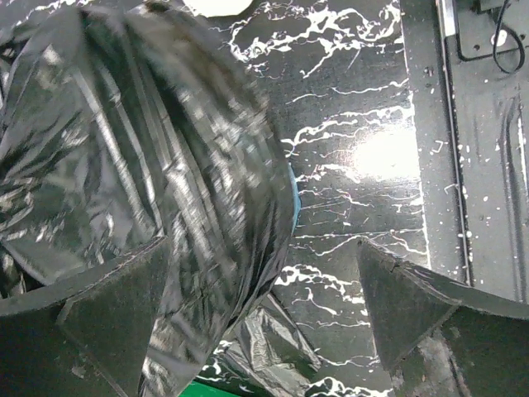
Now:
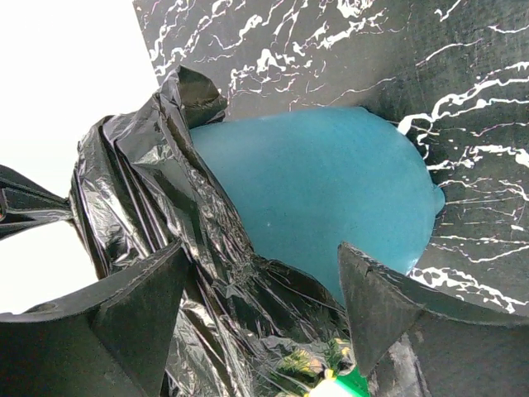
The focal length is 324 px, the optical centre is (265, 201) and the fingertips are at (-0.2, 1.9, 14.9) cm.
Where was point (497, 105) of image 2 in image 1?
[336, 137]
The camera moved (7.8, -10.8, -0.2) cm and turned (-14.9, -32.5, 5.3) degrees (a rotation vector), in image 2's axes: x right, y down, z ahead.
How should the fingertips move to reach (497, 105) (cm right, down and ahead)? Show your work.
Same point in image 1: (336, 137)
Lens distortion: small
Corrected for the turn = (336, 137) rotated by (14.9, 32.5, -5.3) degrees = (600, -29)
Parallax in y = -29 - 105 = -134 px
Pixels from centre = -29 - 201 = -230 px
Depth = (focal length * move down - pixels from centre * move ahead) / parallax = (324 * (-10.8) - (-230) * (-0.2)) / (-134) = (-3499.2 - 46) / (-134) = -3545.2 / (-134) = 26.5 cm
Right of the camera ~ 19.2 cm
Down from the camera ~ -8.0 cm
From the fingertips = (right, down, depth) - fingertips = (19.2, -8.0, 26.5) - (-0.2, 1.9, 14.9) = (19.4, -9.9, 11.6) cm
Is that point where the fingertips would close? no
